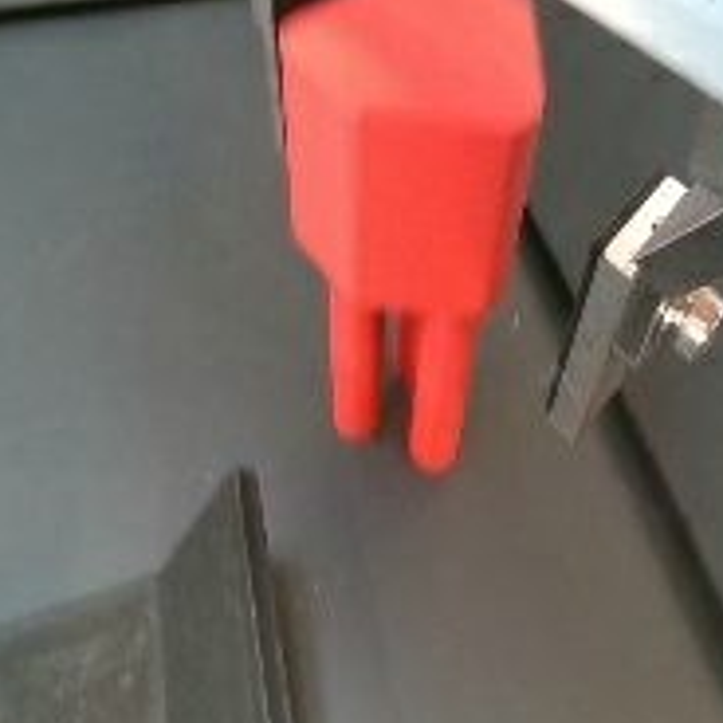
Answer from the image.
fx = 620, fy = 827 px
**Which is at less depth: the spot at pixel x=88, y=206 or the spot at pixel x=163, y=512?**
Between the spot at pixel x=163, y=512 and the spot at pixel x=88, y=206, the nearer to the camera turns out to be the spot at pixel x=163, y=512.

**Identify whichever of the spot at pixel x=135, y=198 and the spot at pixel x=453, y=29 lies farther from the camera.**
Measured from the camera, the farther of the spot at pixel x=135, y=198 and the spot at pixel x=453, y=29 is the spot at pixel x=135, y=198.

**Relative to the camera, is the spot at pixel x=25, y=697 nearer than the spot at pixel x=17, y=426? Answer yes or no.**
yes

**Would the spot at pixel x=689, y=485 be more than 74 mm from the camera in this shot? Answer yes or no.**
yes

